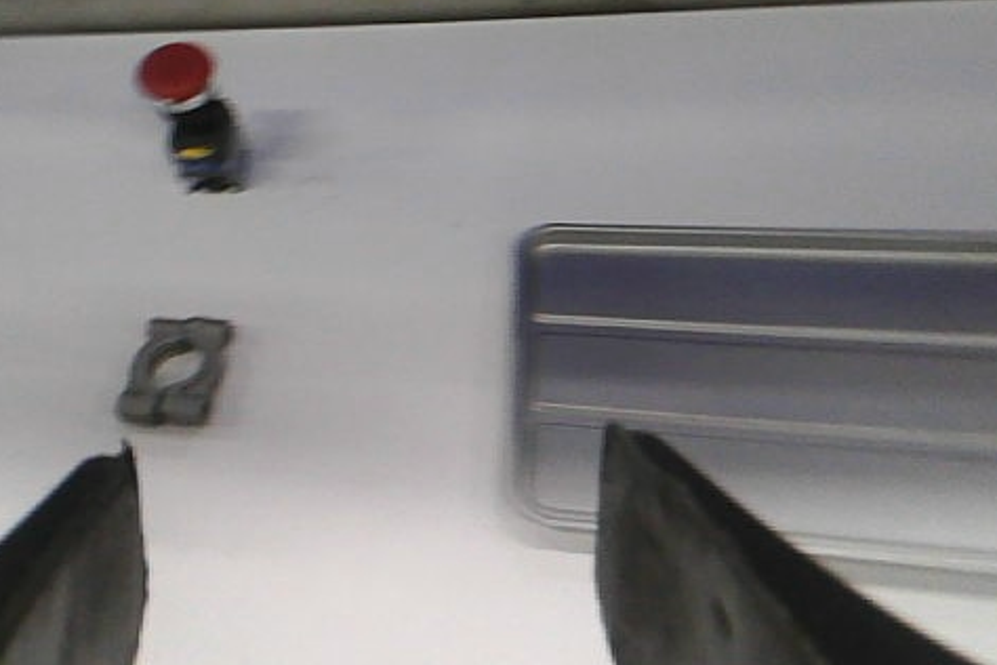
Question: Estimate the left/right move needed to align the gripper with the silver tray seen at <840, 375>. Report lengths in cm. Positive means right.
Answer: +18.9

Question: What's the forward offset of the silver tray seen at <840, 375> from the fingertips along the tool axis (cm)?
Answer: 27.1

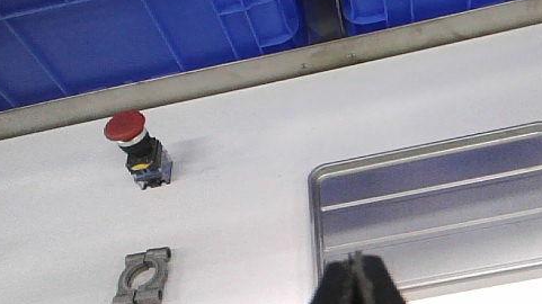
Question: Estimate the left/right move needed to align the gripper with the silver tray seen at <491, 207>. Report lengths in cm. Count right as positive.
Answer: +11.6

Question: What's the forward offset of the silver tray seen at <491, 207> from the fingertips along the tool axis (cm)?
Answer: 31.7

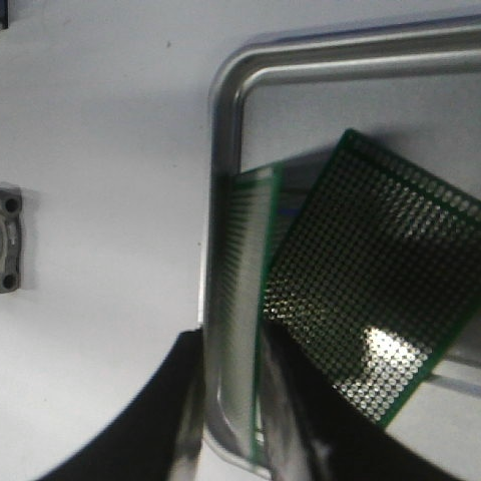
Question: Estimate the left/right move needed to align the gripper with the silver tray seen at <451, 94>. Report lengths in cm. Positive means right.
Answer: +5.9

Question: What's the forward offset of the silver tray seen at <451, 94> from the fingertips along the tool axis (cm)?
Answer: 4.3

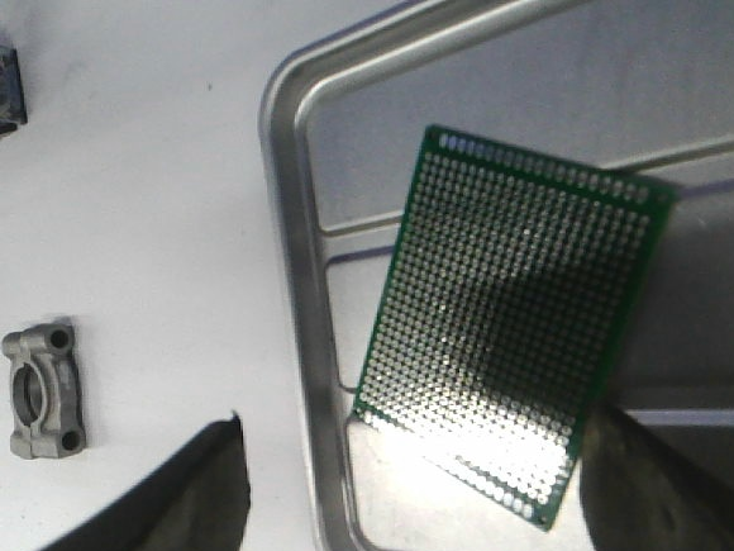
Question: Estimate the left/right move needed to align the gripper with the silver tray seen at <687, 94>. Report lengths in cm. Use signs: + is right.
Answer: +5.1

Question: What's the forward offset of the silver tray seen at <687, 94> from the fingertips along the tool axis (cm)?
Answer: 2.7

